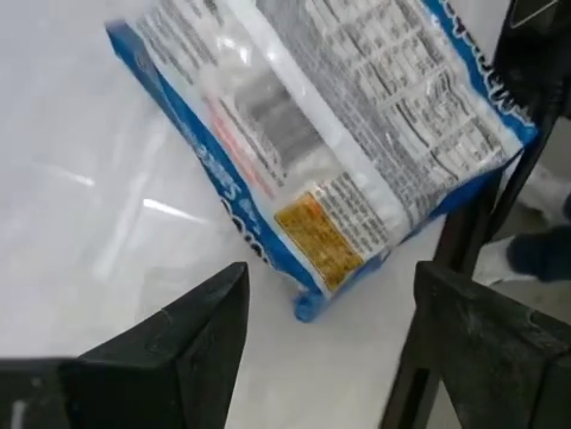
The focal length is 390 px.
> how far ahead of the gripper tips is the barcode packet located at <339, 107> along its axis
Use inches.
Approximately 1.8 in
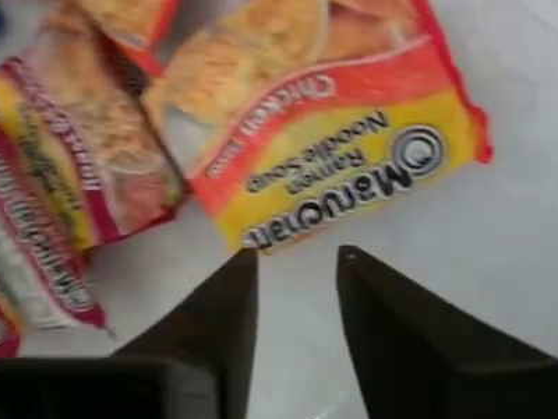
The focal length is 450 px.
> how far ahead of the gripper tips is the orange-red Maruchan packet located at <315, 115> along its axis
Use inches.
Approximately 3.7 in
